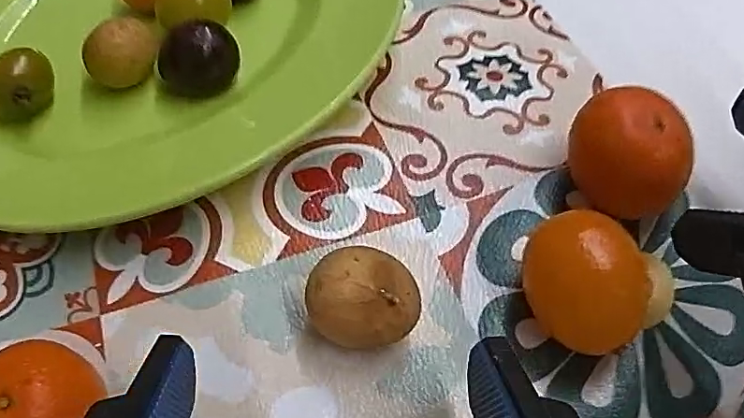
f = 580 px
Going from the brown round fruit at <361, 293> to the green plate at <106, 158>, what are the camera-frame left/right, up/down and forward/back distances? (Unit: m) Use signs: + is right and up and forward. [-0.081, +0.036, +0.046]
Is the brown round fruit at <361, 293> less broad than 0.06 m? Yes.
